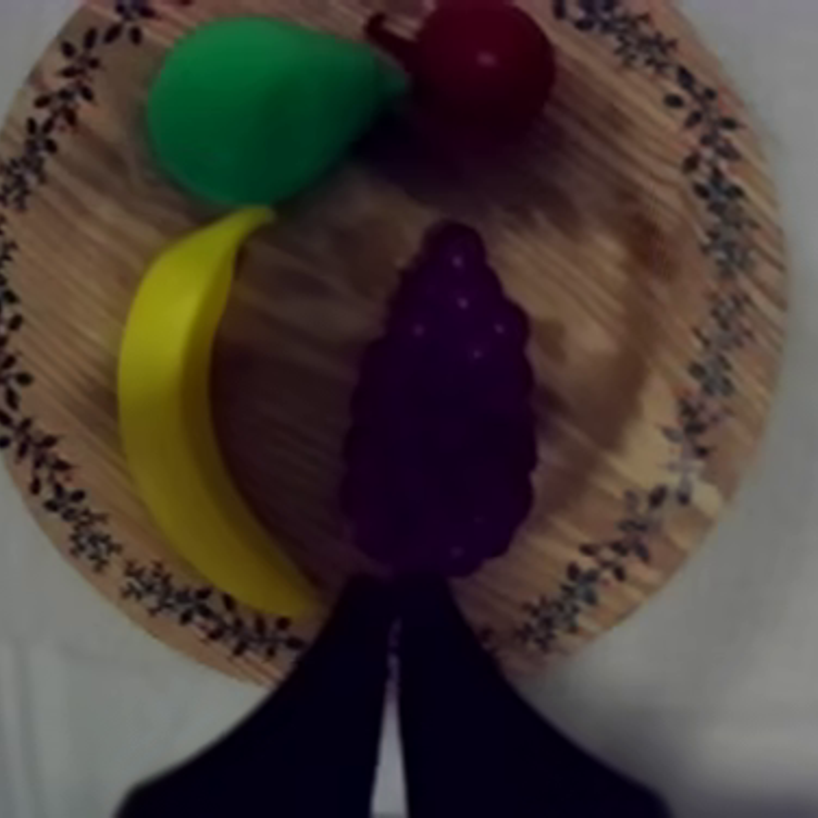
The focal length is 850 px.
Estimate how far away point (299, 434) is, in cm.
30.6
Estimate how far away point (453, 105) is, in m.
0.25
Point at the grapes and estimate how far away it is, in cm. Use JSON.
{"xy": [438, 414], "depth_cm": 25.9}
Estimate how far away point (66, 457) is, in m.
0.31
